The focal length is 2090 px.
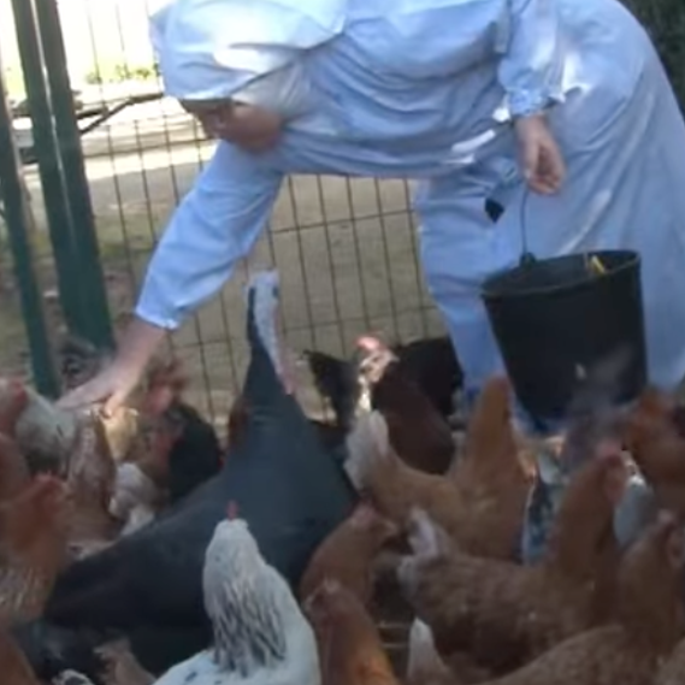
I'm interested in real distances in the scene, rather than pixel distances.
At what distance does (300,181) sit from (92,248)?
4.29 metres

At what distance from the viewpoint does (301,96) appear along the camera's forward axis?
5.04 m

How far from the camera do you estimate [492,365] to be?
18.2 feet

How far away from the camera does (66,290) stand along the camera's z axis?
263 inches

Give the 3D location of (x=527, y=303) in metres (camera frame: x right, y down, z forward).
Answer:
(0.41, -0.09, 4.63)

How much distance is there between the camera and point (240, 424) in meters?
5.14

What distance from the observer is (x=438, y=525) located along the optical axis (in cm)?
480

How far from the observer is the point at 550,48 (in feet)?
16.2

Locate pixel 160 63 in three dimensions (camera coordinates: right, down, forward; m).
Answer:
(-0.43, -0.66, 4.94)

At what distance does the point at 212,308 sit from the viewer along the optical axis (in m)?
8.52

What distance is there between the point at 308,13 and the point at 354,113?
302 mm

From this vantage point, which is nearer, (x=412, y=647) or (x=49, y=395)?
(x=412, y=647)

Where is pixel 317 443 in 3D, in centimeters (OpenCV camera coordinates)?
(-6, 24, 490)

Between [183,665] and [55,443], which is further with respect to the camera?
[55,443]

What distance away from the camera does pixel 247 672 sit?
415 cm

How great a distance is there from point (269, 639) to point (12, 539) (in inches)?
33.9

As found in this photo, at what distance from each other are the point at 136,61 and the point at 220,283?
12.3 m

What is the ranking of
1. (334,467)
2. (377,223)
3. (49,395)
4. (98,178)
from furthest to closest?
1. (98,178)
2. (377,223)
3. (49,395)
4. (334,467)

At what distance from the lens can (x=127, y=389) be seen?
5359mm

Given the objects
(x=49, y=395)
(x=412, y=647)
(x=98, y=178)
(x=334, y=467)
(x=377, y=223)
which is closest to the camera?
(x=412, y=647)

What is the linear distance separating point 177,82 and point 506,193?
94 centimetres

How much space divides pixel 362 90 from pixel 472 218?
507 millimetres

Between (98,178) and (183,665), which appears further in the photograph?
(98,178)
